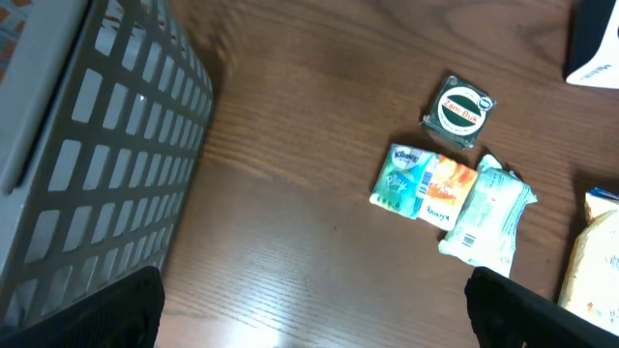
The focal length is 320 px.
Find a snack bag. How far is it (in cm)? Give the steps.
Position in the image: (480, 241)
Edge pixels: (472, 264), (508, 173)
Size in the image = √((508 − 472)² + (264 − 173)²) = 98 px
Actual size ≈ 11.0 cm
Depth = focal length × actual size ÷ size in the image = 320 × 11.0 ÷ 98 = 35.9 cm
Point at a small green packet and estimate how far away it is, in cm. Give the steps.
Position in the image: (462, 105)
Edge pixels: (444, 138), (473, 86)
Size in the image = √((473 − 444)² + (138 − 86)²) = 60 px
Actual size ≈ 6.8 cm
Depth = focal length × actual size ÷ size in the image = 320 × 6.8 ÷ 60 = 36.3 cm
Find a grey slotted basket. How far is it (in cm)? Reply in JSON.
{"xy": [95, 201], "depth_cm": 19.1}
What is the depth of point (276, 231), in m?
0.381
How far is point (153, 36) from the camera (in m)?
0.202
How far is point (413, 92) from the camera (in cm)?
38.5
